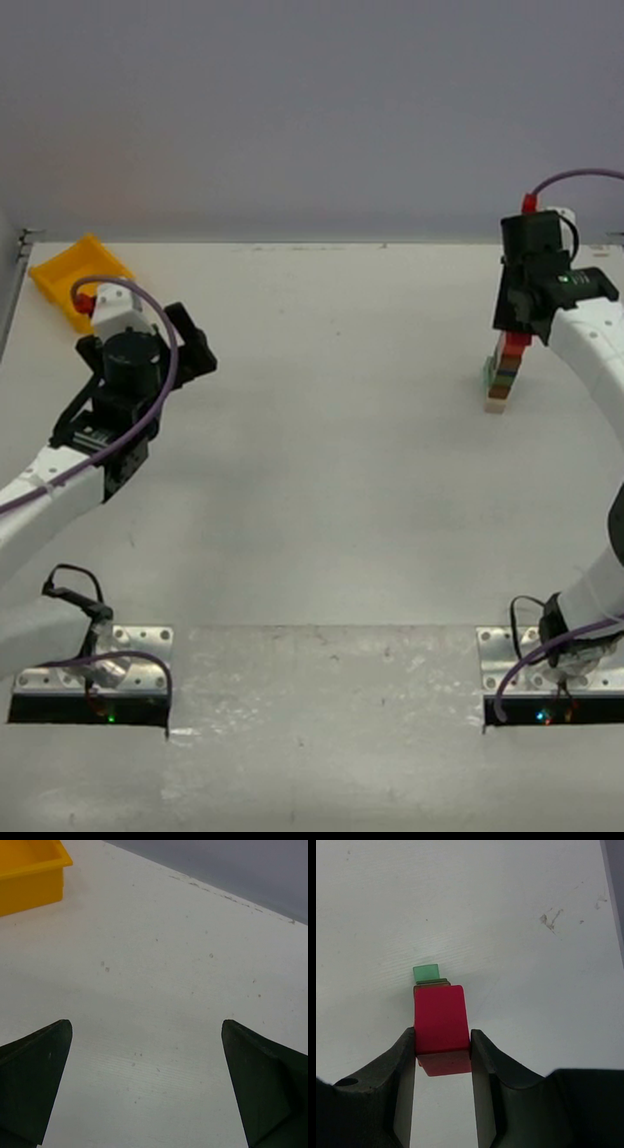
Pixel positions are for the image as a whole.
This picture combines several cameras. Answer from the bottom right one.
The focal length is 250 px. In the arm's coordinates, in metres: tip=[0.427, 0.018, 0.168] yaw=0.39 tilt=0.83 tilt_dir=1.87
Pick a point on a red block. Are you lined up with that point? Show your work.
Red block: pixel (441, 1013)
Going straight down, the gripper lands at: (445, 1028)
Gap right in the picture ~ -0.003 m
Gap up in the picture ~ 0.010 m
Picture right, in the arm's axes = (cos(yaw), sin(yaw)) = (cos(0.39), sin(0.39)) = (0.925, 0.380)
Picture up, in the arm's axes = (-sin(yaw), cos(yaw)) = (-0.380, 0.925)
Move = gap right * picture right + gap up * picture up = -0.003 * (0.925, 0.380) + 0.010 * (-0.380, 0.925) = (-0.007, 0.008) m
Target = tip + move = (0.427, 0.018) + (-0.007, 0.008) = (0.420, 0.026) m
Distance to move = sqrt((-0.007)**2 + 0.008**2) = 0.011 m
Lined up (within 0.02 m)? 0.011 < 0.02, so yes
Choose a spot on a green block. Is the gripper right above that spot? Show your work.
Green block: pixel (426, 973)
Going straight down, the gripper lands at: (445, 1028)
Gap right in the picture ~ -0.008 m
Gap up in the picture ~ 0.040 m
Picture right, in the arm's axes = (cos(yaw), sin(yaw)) = (cos(0.39), sin(0.39)) = (0.925, 0.380)
Picture up, in the arm's axes = (-sin(yaw), cos(yaw)) = (-0.380, 0.925)
Move = gap right * picture right + gap up * picture up = -0.008 * (0.925, 0.380) + 0.040 * (-0.380, 0.925) = (-0.023, 0.034) m
Target = tip + move = (0.427, 0.018) + (-0.023, 0.034) = (0.404, 0.052) m
Distance to move = sqrt((-0.023)**2 + 0.034**2) = 0.041 m
Lined up (within 0.02 m)? 0.041 >= 0.02, so no
